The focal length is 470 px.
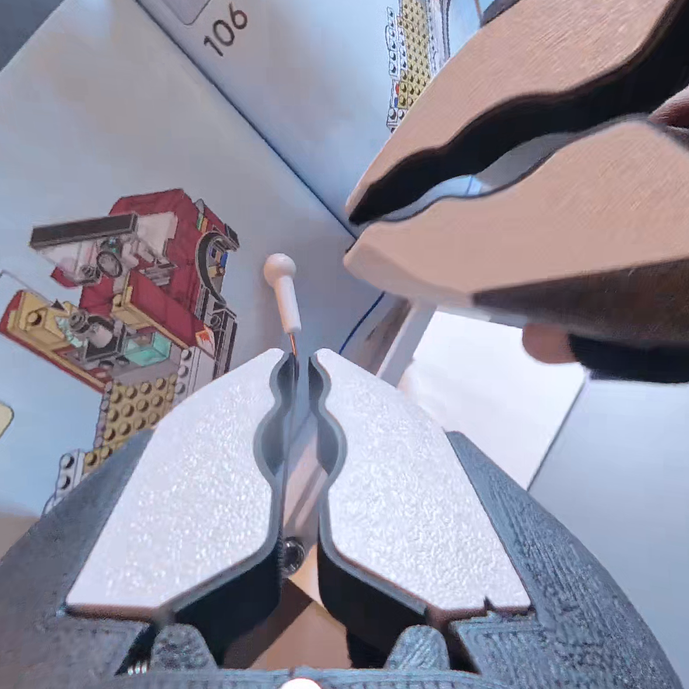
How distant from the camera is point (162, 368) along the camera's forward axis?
0.129 m

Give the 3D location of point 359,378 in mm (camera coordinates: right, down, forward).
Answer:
(3, 9, 113)

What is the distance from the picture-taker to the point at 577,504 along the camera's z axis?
0.266m

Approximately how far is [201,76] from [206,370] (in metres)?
0.082

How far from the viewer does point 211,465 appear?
0.083 meters

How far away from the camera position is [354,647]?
0.259m

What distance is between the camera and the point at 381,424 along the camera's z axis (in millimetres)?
97

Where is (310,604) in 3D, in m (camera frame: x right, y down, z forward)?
(-0.024, 0.169, 0.286)

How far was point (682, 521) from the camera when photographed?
24.3 cm

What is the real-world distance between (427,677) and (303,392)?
105 millimetres

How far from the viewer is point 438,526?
74 millimetres

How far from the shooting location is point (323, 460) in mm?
107

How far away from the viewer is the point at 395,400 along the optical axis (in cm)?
10.6

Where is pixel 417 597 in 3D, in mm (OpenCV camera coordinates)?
(10, 35, 63)
